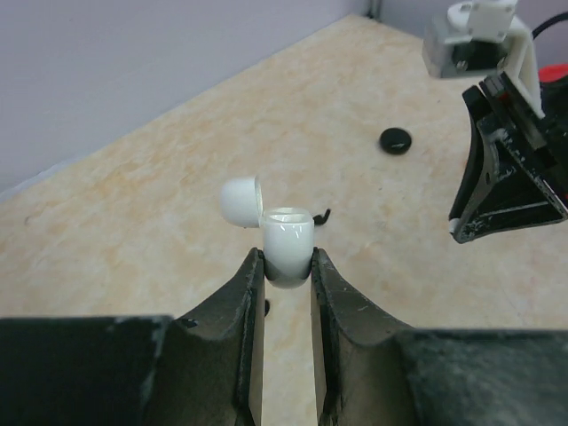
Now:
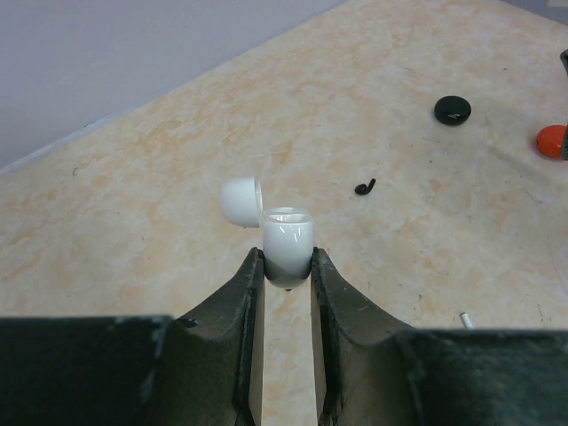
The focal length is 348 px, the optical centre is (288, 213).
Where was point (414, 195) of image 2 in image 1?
[367, 222]
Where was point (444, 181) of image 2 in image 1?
[393, 207]
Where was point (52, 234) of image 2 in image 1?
[2, 289]
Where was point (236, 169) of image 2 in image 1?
[195, 207]
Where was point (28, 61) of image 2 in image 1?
out of view
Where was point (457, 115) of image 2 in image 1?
[400, 145]
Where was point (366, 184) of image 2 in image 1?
[322, 214]
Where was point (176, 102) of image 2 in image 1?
[132, 145]
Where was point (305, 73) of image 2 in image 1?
[258, 111]
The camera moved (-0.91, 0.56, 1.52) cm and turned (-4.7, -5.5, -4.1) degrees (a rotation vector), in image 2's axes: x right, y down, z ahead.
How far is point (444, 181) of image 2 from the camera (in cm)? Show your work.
In image 1: (393, 207)
Lens distortion: small
Corrected for the turn = (393, 207) rotated by (4.7, 5.5, 4.1) degrees = (432, 187)
Disparity in x = 432 - 444 = -12 px
Pixels from centre = 432 - 288 = 144 px
Depth = (focal length * move right - pixels from centre * move ahead) / disparity = (348 * (-0.91) - 144 * 1.52) / (-12) = (-316.68 - 218.88) / (-12) = -535.56 / (-12) = 44.6 cm
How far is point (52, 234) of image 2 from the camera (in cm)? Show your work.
In image 1: (2, 289)
Lens distortion: small
Corrected for the turn = (2, 289) rotated by (4.7, 5.5, 4.1) degrees = (54, 238)
Disparity in y = 238 - 234 = 4 px, too small to triangulate
Estimated depth ≈ 45.9 cm
